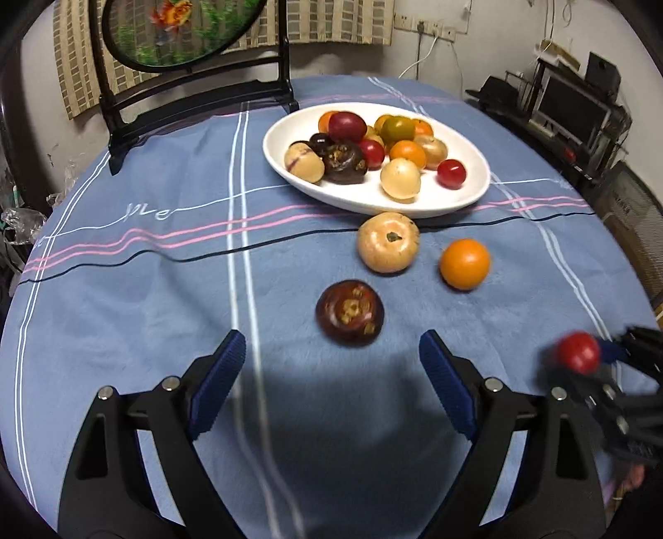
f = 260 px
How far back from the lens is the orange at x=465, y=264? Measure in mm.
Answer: 159 mm
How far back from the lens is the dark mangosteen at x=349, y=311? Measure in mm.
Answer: 144 mm
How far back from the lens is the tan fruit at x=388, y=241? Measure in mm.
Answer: 172 mm
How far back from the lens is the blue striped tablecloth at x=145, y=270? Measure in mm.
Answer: 170 mm
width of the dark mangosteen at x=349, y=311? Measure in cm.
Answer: 4.0 cm
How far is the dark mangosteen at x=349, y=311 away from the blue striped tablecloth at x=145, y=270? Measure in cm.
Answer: 16.7 cm
